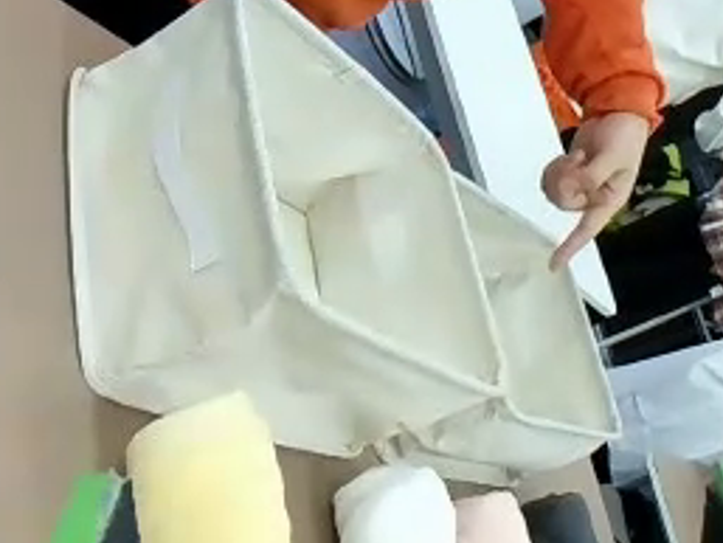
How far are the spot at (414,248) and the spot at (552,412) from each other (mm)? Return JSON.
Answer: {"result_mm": 317}
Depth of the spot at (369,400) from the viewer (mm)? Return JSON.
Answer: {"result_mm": 633}
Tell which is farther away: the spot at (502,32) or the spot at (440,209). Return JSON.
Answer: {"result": "spot at (502,32)"}
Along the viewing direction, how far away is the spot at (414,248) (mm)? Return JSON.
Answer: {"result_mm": 777}
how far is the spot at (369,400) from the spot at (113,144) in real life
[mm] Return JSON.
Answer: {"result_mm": 221}
